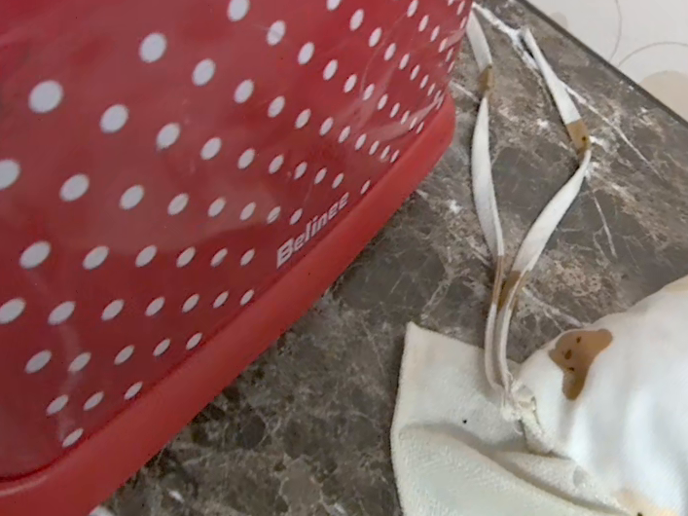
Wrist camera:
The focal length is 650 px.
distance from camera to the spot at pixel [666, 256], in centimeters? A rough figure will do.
39 cm

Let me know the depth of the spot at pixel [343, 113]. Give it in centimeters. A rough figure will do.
23 cm

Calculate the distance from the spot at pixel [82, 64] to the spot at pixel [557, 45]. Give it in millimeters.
402 mm

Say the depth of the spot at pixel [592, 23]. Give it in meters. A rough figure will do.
0.49 m

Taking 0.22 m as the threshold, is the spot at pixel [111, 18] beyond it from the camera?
nope

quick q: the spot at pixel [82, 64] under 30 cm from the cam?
yep

